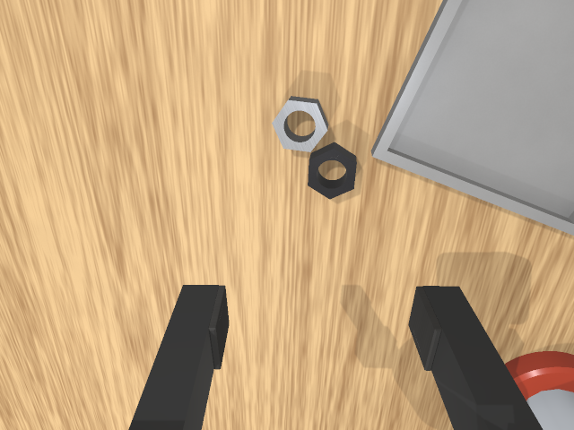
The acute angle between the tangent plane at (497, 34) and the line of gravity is 90 deg.
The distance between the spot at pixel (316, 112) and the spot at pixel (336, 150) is 2.9 centimeters.
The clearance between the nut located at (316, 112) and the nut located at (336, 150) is 0.4 centimeters.
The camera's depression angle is 63 deg.
